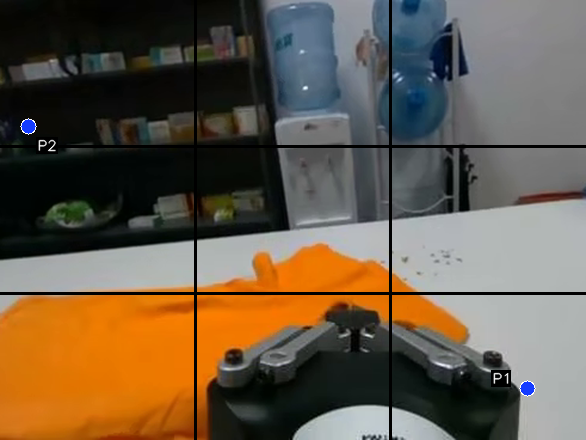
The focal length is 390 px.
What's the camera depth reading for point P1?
The camera is 28.2 cm from point P1.
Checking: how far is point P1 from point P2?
Close to 240.0 cm.
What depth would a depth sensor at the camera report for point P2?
It's 206.9 cm away.
